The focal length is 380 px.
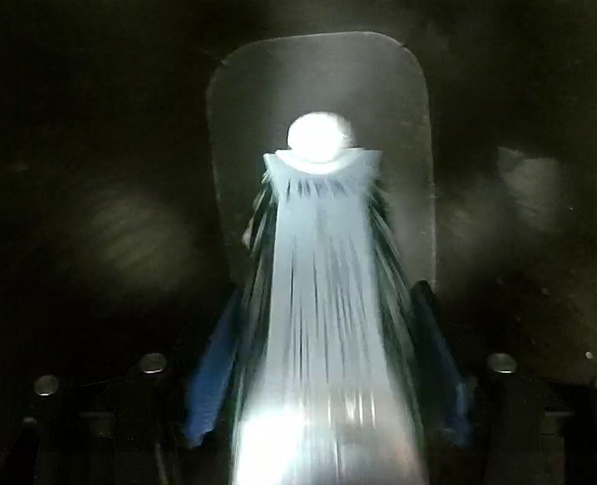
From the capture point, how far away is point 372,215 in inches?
5.10

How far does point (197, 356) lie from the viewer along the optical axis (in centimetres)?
8.8

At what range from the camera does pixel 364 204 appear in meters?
0.130

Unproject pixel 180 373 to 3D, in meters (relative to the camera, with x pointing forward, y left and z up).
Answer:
(0.082, 0.027, -0.031)

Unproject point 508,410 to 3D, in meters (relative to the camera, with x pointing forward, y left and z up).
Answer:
(0.063, -0.041, -0.036)

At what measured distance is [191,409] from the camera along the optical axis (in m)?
0.080

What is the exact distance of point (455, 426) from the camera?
0.071 meters

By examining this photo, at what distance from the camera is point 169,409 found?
74mm

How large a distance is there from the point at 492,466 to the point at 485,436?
0.010m

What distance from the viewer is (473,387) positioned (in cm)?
7.3

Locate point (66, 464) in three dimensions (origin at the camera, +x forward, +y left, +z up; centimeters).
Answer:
(5.3, 4.4, -4.3)

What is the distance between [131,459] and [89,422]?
20mm

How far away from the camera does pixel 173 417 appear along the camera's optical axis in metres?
0.075

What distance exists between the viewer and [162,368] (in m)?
0.080
